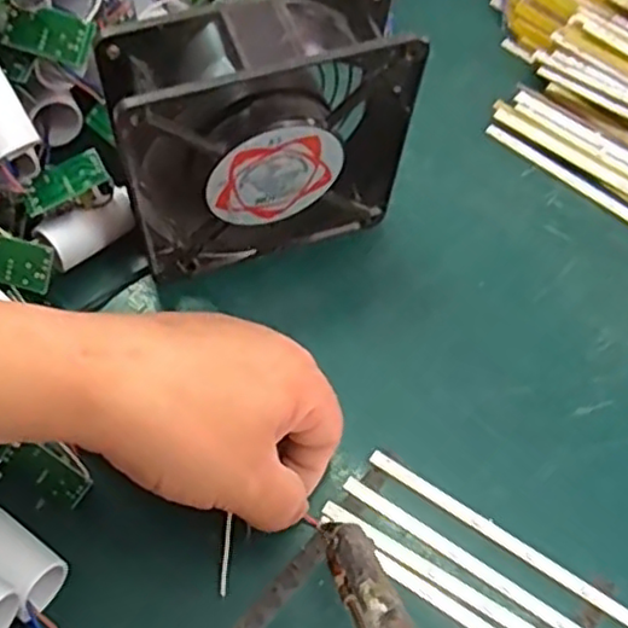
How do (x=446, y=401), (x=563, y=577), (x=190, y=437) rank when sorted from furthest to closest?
(x=446, y=401), (x=563, y=577), (x=190, y=437)

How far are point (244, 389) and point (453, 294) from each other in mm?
156

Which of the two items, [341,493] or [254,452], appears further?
[341,493]

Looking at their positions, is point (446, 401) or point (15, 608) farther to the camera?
point (446, 401)

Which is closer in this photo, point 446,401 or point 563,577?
point 563,577

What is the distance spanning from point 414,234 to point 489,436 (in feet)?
0.359

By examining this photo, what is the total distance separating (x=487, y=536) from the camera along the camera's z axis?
12.54 inches

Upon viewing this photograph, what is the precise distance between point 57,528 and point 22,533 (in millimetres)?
26

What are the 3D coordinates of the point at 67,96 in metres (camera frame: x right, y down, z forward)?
(-0.124, -0.107, 0.378)

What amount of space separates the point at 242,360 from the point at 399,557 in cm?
12.0

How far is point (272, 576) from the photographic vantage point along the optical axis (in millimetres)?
302

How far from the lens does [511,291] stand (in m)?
0.375

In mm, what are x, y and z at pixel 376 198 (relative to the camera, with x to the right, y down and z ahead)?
(29, -55, 374)

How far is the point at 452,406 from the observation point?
344 mm

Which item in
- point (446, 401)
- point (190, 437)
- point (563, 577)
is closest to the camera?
point (190, 437)

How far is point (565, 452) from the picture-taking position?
0.337 meters

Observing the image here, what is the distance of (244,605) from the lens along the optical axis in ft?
0.969

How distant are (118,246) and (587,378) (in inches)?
9.08

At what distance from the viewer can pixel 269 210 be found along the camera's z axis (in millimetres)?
343

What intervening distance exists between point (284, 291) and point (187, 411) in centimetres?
13.4

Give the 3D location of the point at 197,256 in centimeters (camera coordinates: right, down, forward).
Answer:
(-5.6, -2.6, 35.7)

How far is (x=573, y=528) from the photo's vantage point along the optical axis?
320mm

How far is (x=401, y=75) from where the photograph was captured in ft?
0.983
